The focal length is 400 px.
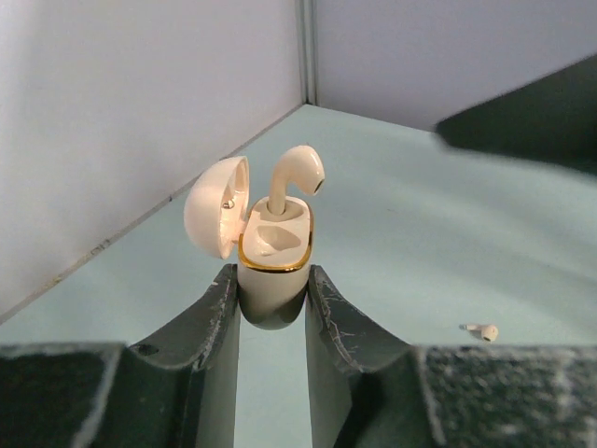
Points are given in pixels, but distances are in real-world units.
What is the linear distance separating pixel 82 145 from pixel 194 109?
0.657ft

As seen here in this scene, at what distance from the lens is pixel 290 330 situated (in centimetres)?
45.2

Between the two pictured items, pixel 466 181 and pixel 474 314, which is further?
pixel 466 181

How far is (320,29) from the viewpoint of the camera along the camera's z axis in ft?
2.69

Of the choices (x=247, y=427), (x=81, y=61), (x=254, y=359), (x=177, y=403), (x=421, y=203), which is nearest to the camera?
(x=177, y=403)

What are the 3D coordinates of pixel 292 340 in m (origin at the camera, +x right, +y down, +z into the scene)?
(-0.007, 0.128, 0.443)

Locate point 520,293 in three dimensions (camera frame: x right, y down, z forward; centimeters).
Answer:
(25.5, 8.0, 47.2)

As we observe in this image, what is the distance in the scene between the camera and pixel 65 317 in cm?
48.4

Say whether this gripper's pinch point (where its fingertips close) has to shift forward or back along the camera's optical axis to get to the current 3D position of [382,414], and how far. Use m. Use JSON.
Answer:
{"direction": "back", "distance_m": 0.098}

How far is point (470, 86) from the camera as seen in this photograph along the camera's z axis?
720 mm

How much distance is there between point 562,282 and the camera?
0.48 m

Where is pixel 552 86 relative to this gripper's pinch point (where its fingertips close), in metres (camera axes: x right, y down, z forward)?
(0.107, -0.073, 0.010)

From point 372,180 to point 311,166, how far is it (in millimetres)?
532

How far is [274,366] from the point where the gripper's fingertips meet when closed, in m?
0.30

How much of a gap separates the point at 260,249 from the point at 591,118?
12.5cm

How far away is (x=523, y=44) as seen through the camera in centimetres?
63.8

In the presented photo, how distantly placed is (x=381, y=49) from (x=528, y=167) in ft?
1.13

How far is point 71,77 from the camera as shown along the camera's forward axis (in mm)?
488

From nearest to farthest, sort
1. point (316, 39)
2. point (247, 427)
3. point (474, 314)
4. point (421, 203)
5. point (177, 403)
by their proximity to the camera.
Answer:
point (177, 403) → point (247, 427) → point (474, 314) → point (421, 203) → point (316, 39)

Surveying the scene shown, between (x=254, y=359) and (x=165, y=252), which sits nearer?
(x=254, y=359)

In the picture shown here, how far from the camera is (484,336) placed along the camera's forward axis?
1.396 ft

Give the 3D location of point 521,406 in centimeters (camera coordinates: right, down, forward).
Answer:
(1.7, 1.4, 3.2)

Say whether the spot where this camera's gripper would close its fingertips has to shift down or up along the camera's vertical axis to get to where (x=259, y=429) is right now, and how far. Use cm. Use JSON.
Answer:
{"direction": "down", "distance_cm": 17.3}

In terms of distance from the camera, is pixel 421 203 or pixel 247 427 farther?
pixel 421 203

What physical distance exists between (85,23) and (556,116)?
0.53 metres

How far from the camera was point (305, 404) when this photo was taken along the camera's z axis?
38.9cm

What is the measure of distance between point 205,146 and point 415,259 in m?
0.42
